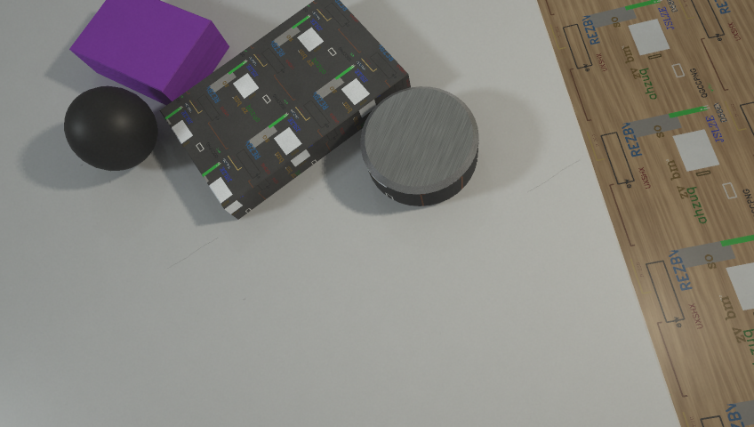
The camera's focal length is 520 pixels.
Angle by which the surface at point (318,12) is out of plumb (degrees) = 90
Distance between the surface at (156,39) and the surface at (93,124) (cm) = 9.7
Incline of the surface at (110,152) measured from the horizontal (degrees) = 66
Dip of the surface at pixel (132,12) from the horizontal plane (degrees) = 0
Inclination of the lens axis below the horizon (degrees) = 70
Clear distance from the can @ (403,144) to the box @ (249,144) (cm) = 0.7
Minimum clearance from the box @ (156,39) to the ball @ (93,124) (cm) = 1.1
